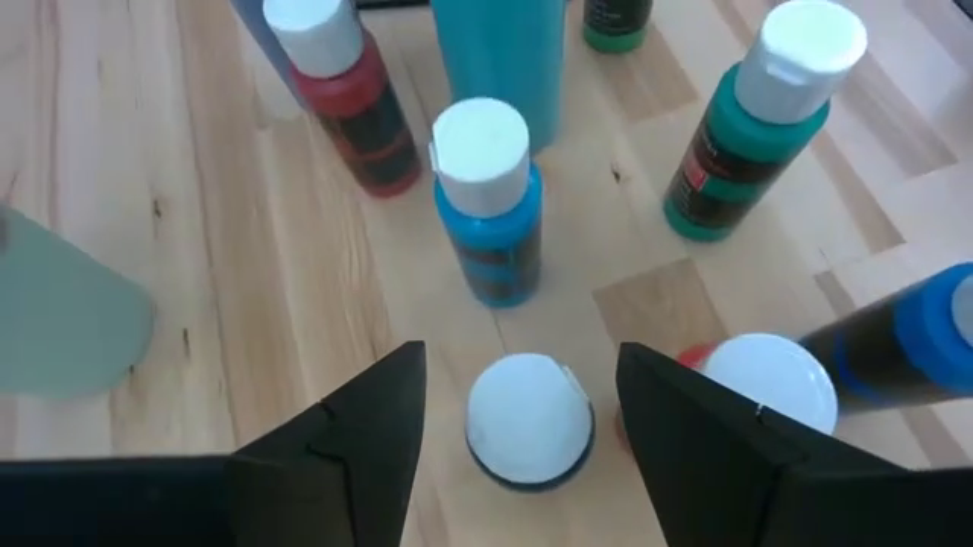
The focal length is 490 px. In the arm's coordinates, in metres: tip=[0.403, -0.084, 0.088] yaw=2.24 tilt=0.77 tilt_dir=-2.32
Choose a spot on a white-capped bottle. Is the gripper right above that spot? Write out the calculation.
White-capped bottle: pixel (526, 421)
Going straight down, the gripper lands at: (537, 371)
Error right in the image ≈ -0.003 m
Error up in the image ≈ -0.012 m
Image right, in the arm's axes = (cos(yaw), sin(yaw)) = (cos(2.24), sin(2.24)) = (-0.620, 0.784)
Image up, in the arm's axes = (-sin(yaw), cos(yaw)) = (-0.784, -0.620)
Move = error right × image right + error up × image up = -0.003 × (-0.620, 0.784) + (-0.012) × (-0.784, -0.620) = (0.011, 0.005) m
Goal = tip + move = (0.403, -0.084) + (0.011, 0.005) = (0.414, -0.079) m
Distance to move = √(0.011² + 0.005²) = 0.012 m
Lined up (within 0.02 m)? 0.012 < 0.02, so yes
